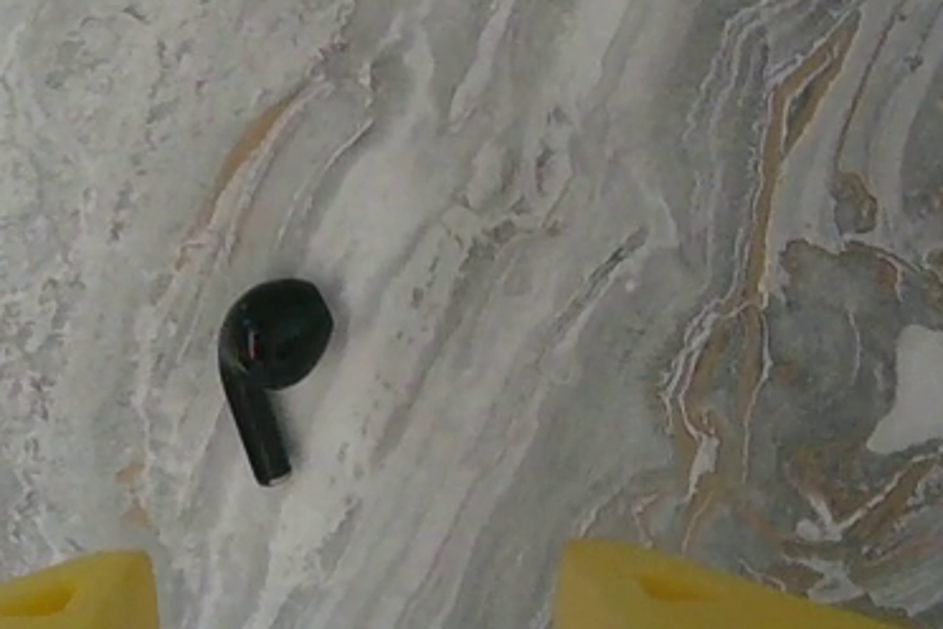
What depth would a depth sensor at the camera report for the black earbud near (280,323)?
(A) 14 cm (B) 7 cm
(A)
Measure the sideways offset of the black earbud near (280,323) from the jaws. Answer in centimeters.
1 cm left.
